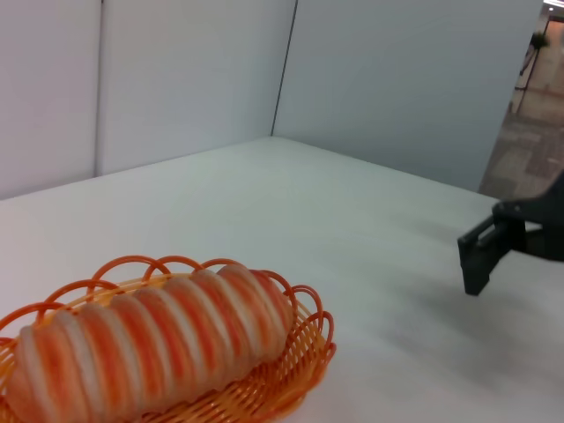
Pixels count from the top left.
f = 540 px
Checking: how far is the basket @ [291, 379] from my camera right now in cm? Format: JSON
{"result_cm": 29}
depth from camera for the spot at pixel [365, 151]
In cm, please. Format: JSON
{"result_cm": 86}
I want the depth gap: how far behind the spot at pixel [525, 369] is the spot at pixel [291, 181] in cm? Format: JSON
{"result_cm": 31}
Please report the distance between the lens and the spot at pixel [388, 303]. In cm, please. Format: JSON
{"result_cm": 42}
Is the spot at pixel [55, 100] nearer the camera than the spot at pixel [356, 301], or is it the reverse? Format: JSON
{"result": "spot at pixel [356, 301]"}
